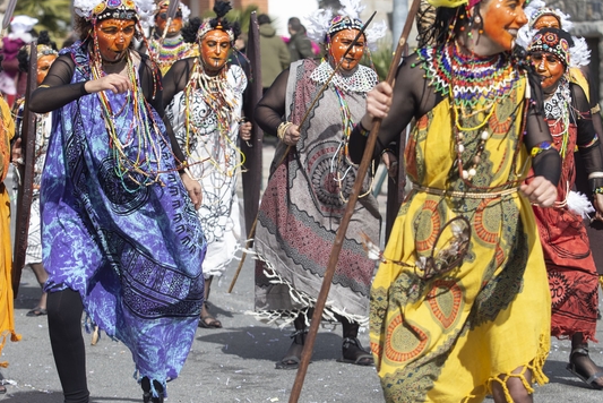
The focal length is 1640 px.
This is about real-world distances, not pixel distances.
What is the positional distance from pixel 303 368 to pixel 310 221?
150 inches

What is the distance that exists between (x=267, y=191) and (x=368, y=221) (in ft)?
2.25

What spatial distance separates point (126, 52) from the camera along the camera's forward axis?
24.1ft

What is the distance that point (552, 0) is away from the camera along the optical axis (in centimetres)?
2684

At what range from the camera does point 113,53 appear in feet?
23.9

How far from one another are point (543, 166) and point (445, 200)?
36 cm

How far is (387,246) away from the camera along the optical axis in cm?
565

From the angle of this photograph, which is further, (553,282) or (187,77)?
(187,77)

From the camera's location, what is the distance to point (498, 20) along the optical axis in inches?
213

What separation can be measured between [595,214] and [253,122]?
119 inches

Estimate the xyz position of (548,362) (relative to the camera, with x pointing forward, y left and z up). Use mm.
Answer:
(9184, -1376, -900)

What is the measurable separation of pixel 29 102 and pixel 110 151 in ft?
1.32

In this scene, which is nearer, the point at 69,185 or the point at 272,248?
the point at 69,185

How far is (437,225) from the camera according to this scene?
549cm

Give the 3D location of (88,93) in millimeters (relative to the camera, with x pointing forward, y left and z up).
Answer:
(6974, 902, 458)

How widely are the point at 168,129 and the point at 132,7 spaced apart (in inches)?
22.6

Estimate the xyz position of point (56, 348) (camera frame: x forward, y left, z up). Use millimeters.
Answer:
(7068, 1058, -631)

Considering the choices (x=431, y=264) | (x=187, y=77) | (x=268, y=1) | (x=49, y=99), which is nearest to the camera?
(x=431, y=264)

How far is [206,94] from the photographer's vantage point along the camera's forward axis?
10.7 m

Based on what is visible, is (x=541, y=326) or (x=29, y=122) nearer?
(x=541, y=326)

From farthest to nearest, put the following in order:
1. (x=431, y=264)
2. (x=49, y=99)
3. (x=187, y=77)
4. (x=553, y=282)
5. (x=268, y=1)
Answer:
(x=268, y=1)
(x=187, y=77)
(x=553, y=282)
(x=49, y=99)
(x=431, y=264)

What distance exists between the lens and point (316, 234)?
917 cm

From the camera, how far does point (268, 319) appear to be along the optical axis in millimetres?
9327
